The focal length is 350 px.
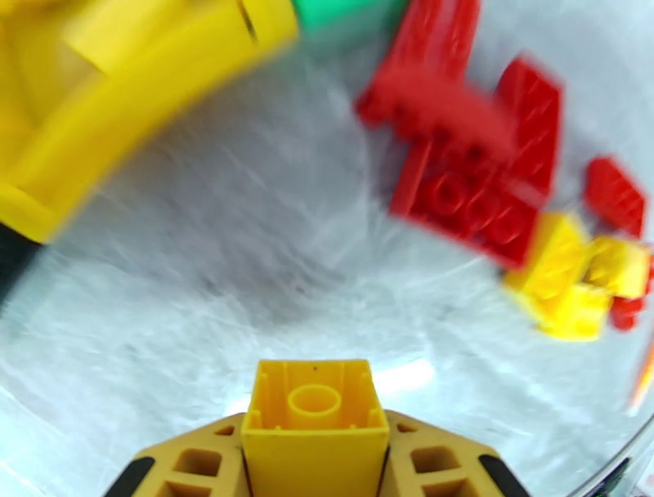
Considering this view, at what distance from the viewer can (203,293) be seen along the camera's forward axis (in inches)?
5.32

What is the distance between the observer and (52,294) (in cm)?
12.5

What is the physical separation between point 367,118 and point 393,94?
2.5cm

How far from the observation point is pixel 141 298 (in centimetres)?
13.2

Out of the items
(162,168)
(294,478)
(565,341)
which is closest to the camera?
(294,478)

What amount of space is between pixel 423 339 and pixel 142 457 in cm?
12.7

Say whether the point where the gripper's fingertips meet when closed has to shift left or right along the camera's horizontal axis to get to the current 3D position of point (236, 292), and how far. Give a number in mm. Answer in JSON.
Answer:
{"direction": "left", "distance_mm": 35}

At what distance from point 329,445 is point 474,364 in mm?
125

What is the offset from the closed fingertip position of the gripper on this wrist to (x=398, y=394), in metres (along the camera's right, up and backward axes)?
(0.037, -0.019, -0.064)

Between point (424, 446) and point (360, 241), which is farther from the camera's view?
point (360, 241)

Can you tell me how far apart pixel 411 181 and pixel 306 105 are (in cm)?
5.2

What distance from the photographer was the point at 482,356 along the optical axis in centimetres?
15.8

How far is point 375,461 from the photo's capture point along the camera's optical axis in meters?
0.065

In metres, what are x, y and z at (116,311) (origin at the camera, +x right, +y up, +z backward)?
(-0.089, -0.024, -0.131)

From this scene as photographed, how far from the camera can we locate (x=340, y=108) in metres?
0.131

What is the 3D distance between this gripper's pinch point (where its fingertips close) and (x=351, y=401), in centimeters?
1.2

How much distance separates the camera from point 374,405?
0.074 meters

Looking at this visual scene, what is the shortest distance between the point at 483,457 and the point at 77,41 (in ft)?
0.710

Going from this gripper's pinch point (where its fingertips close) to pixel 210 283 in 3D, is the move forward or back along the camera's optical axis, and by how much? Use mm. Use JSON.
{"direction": "forward", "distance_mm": 45}

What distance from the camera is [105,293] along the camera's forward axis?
0.423ft

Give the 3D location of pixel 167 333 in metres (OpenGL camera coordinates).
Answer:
(-0.064, -0.033, -0.136)

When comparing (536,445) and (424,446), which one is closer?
(424,446)

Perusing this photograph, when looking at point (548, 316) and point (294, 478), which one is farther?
point (548, 316)

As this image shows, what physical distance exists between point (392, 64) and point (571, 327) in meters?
0.160

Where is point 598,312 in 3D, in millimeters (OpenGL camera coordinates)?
(165, -33, -145)

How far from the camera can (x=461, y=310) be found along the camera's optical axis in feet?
0.498

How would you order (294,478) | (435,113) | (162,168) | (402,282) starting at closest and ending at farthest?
(294,478)
(435,113)
(162,168)
(402,282)
